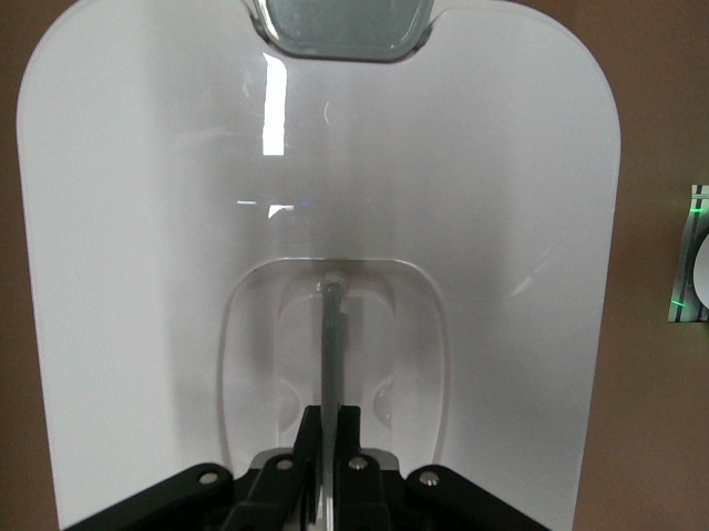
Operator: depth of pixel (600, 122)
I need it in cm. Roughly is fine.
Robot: 17 cm.
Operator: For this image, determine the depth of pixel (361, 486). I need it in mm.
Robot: 107 mm.
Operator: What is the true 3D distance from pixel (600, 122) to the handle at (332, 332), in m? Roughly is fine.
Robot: 0.14 m.
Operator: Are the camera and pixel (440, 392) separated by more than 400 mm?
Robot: No.
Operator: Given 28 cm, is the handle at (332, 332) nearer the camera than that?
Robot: Yes.
